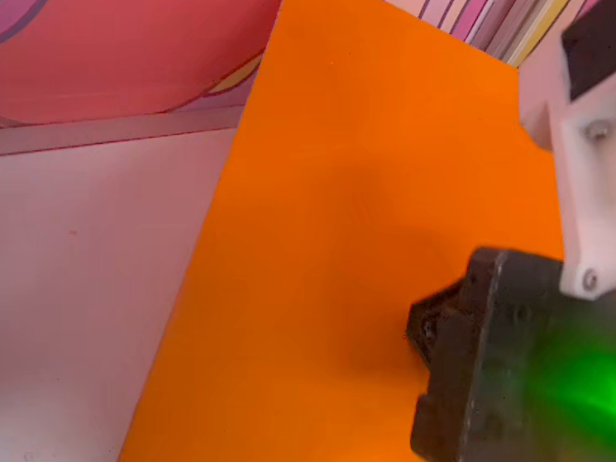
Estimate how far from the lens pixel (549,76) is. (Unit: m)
~0.184 meters
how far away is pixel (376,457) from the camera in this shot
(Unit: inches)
~8.4 inches
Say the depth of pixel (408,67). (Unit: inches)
~14.1 inches
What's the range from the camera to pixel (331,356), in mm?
~234 millimeters
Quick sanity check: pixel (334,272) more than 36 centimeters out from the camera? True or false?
False
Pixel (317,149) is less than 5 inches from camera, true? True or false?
False
